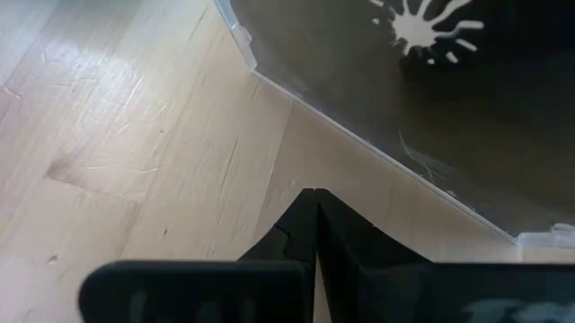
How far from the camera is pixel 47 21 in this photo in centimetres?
15.0

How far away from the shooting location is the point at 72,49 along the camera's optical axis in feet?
0.47

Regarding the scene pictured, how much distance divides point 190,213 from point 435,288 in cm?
9.2

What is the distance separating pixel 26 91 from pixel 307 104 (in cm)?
13.1

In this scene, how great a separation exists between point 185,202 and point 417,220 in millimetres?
85

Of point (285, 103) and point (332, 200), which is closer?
point (332, 200)

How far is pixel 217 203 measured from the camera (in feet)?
0.36

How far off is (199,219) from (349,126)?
66mm

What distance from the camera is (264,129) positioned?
0.12 meters

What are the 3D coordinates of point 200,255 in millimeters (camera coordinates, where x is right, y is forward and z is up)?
(-30, 102, -33)

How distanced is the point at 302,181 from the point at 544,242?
0.269ft

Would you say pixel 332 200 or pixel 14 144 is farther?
pixel 14 144

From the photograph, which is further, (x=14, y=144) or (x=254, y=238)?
(x=14, y=144)

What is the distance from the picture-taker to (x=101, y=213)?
0.361ft

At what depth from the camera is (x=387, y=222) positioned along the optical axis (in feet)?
0.34

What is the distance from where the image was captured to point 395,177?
11.0 centimetres

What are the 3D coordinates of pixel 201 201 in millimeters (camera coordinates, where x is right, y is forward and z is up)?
(-32, 110, -15)

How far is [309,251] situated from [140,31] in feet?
0.46

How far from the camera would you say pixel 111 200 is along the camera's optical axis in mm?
112

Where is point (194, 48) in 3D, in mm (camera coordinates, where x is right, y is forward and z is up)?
(-43, 138, 53)

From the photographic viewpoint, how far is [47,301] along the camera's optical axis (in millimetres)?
99
